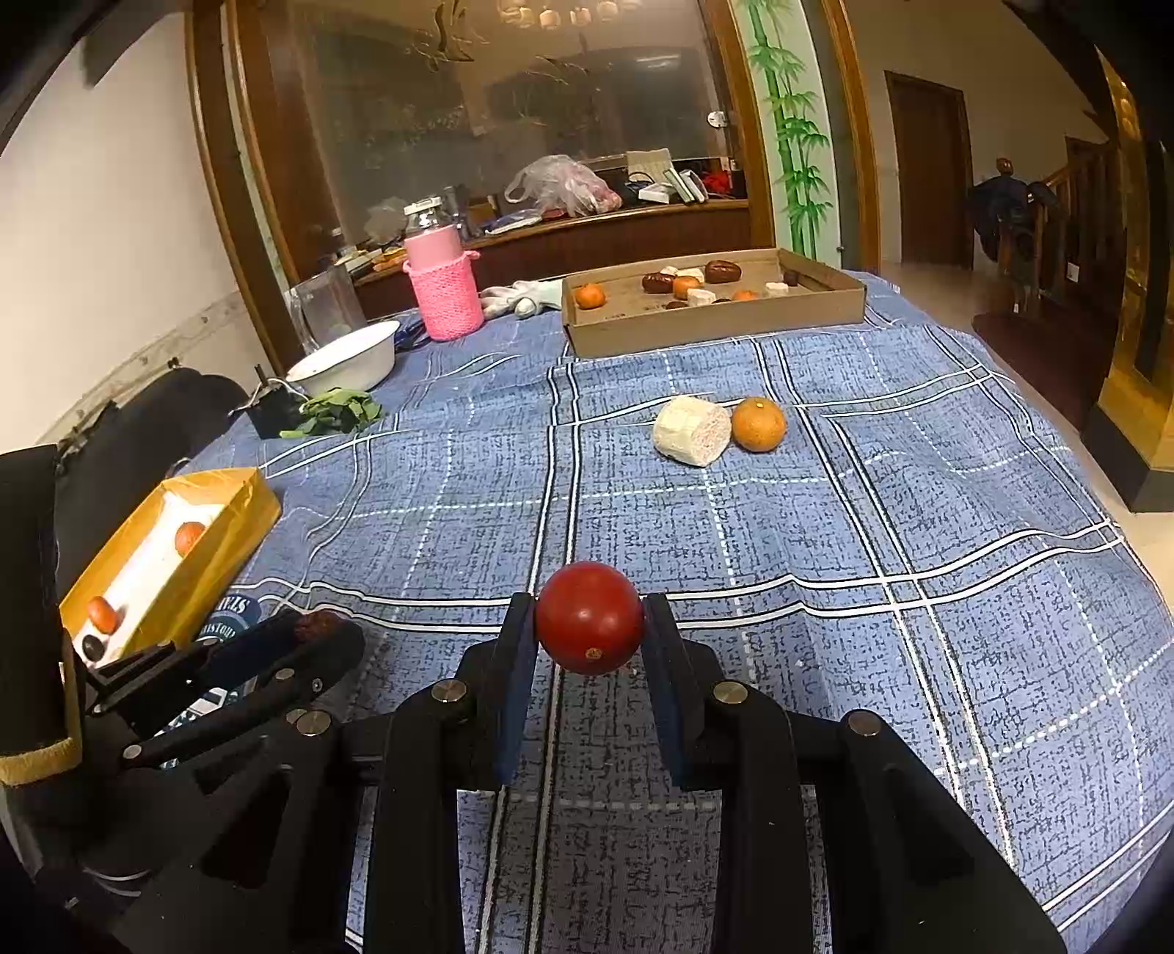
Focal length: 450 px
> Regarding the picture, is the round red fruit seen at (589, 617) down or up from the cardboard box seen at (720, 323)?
Down.
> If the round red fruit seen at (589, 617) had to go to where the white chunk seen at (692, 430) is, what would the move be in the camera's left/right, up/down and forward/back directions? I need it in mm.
55 millimeters to the right; 61 millimeters up; 126 millimeters forward.
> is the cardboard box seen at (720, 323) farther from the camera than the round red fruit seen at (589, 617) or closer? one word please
Farther.
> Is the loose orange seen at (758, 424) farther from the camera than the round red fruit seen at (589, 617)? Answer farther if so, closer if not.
Farther.
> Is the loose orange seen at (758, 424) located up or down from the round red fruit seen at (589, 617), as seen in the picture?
Up.
